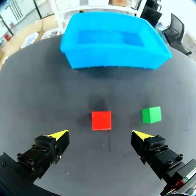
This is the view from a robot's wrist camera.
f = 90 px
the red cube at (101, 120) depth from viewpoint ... 133 mm
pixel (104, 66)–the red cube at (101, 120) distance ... 119 mm
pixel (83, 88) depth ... 173 mm
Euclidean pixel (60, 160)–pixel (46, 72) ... 208 mm
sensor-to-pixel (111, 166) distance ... 139 mm
